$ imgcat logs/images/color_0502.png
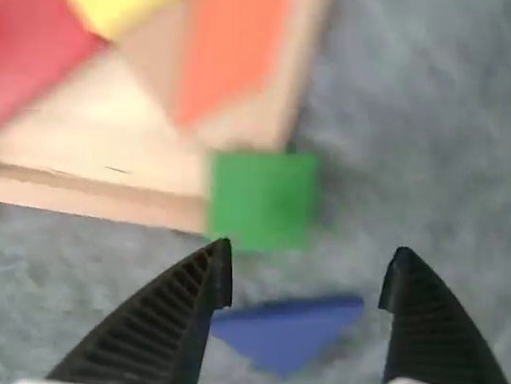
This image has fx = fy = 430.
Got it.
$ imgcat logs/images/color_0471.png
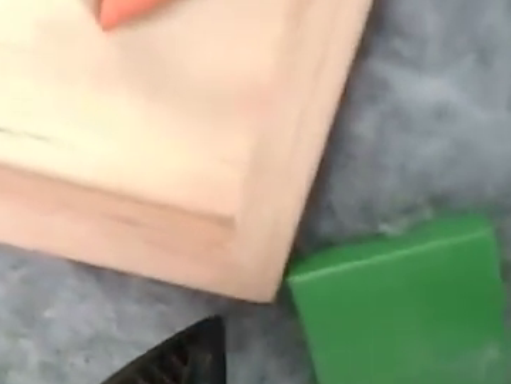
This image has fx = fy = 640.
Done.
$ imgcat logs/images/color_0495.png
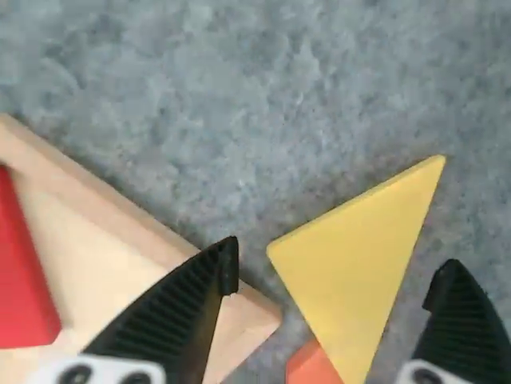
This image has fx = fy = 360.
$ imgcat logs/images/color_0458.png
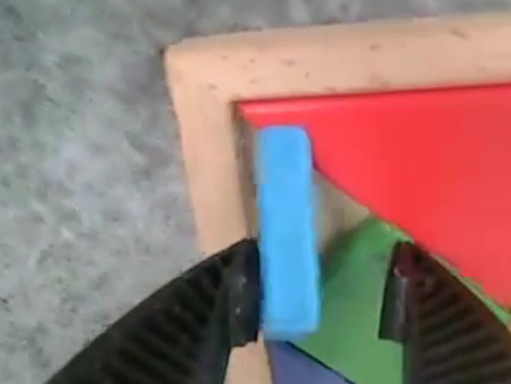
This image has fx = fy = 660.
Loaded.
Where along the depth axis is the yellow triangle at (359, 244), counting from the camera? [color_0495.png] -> 12.9 centimeters
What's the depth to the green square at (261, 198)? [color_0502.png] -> 14.9 centimeters
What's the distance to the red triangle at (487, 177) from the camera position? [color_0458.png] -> 12.5 centimeters
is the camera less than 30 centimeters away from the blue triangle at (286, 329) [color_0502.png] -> yes
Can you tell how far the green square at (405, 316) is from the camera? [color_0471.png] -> 11.3 centimeters
